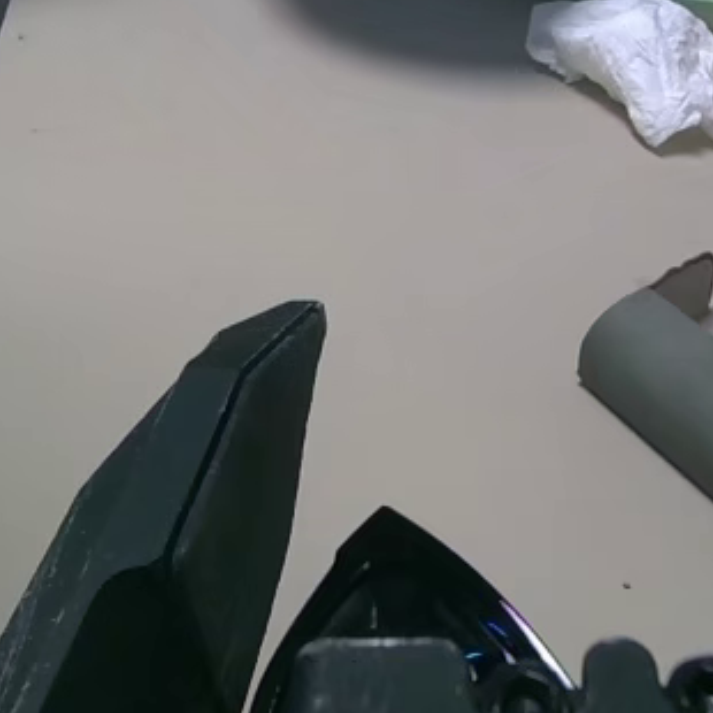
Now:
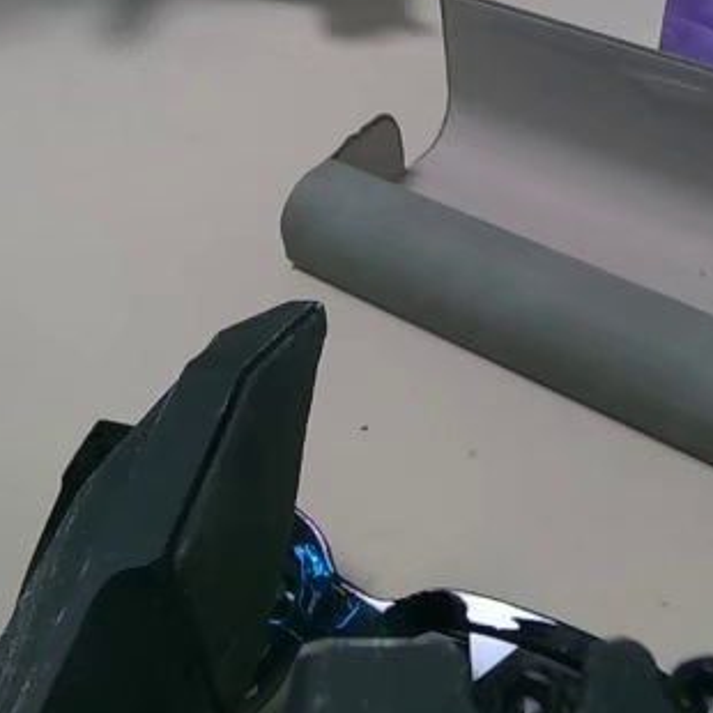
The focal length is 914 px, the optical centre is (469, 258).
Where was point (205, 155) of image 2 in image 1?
[512, 240]
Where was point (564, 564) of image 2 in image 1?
out of view
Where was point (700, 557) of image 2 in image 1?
out of view
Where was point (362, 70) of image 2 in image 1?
[677, 189]
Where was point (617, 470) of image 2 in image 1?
out of view
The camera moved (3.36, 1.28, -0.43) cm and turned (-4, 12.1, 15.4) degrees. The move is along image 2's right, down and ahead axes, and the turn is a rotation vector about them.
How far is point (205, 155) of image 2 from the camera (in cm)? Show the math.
Match in image 1: (512, 240)
Lens distortion: small
With the camera's turn undone = (512, 240) rotated by (4, -12.1, -15.4) degrees = (304, 191)
Shift in x = 304 - 205 = 99 px
Pixels from centre = 304 - 469 = -165 px
Depth = (focal length * move right - pixels from centre * move ahead) / shift = (914 * 3.36 - (-165) * (-0.43)) / 99 = (3071.04 - 70.95) / 99 = 3000.09 / 99 = 30.3 cm
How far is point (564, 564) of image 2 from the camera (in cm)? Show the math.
Match in image 1: out of view, so can't triangulate
Depth: about 19.1 cm
